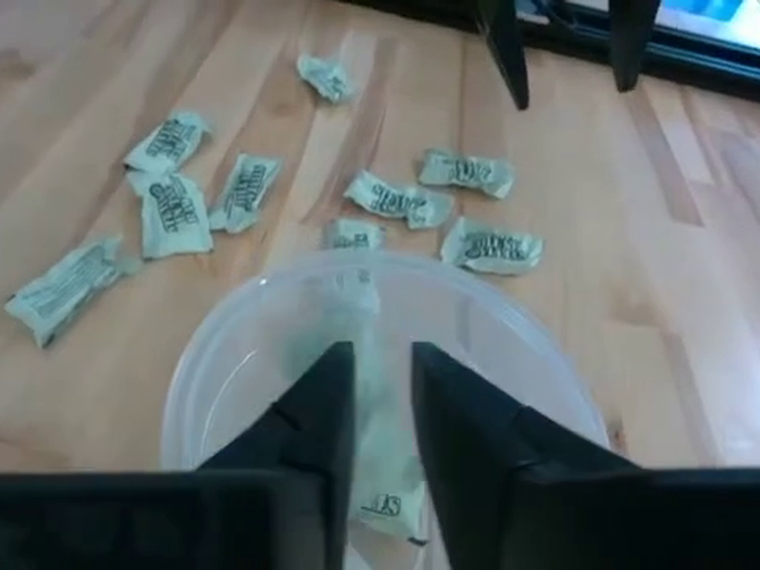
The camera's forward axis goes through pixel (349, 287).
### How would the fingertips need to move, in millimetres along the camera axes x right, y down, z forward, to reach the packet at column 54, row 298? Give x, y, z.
[-130, -12, 102]

